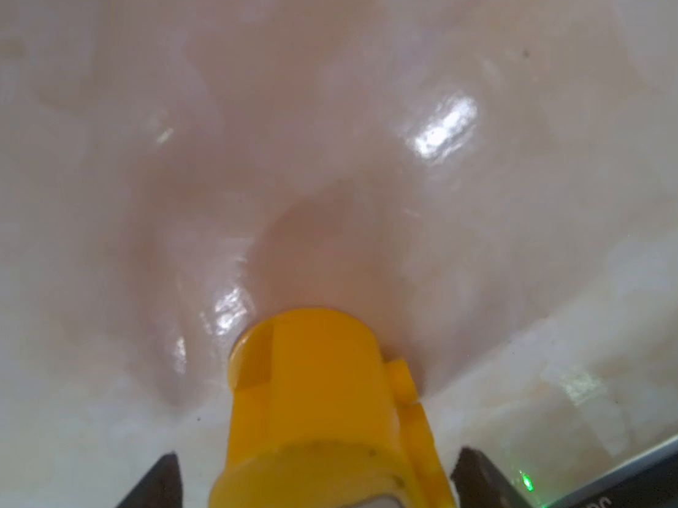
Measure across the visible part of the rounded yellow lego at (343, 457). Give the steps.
True span ≈ 4.7 cm
Endpoints: (208, 504), (429, 429)
Span in the image = √((429 − 208)² + (504 − 429)²) = 233 px
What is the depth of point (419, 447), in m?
0.09
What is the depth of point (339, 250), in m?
0.09
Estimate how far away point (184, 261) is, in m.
0.09
